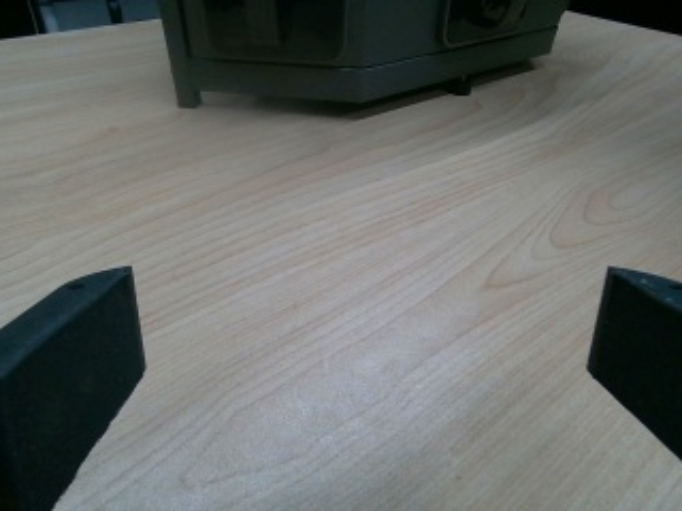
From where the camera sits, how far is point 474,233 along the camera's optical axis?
192 mm

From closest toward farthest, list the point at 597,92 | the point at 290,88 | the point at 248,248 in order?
the point at 248,248, the point at 290,88, the point at 597,92

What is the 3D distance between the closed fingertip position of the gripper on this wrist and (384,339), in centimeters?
4.0

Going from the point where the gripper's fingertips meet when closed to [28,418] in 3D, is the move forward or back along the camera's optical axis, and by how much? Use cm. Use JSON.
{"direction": "back", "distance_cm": 5.7}

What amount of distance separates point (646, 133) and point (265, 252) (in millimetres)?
226

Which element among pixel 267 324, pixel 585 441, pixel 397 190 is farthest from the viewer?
pixel 397 190

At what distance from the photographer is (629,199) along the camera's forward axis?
21.6 cm

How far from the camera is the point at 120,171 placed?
0.695 feet

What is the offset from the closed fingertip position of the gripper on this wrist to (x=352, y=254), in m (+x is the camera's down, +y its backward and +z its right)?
(-0.008, -0.064, 0.001)

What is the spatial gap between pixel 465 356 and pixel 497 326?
0.018m

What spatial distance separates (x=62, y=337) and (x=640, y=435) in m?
0.141

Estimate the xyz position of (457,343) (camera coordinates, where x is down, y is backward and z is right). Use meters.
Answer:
(0.028, -0.148, 0.037)

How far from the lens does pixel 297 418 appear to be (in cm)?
12.6

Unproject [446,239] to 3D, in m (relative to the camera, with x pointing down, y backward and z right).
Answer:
(-0.006, -0.188, 0.042)

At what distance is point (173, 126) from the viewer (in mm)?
247

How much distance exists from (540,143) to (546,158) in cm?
1.5

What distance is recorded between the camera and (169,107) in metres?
0.264

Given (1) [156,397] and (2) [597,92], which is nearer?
(1) [156,397]

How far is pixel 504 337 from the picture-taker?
0.496ft

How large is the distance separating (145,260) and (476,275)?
0.122m

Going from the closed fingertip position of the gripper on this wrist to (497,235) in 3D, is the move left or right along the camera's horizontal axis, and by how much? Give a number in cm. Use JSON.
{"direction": "right", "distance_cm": 5.9}

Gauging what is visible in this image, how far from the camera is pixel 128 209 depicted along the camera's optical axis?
0.626 ft

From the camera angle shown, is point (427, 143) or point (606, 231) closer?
point (606, 231)

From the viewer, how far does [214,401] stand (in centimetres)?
12.8

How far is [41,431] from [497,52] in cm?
32.3

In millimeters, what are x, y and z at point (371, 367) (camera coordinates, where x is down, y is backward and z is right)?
(34, -140, 9)

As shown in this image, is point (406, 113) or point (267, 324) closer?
point (267, 324)
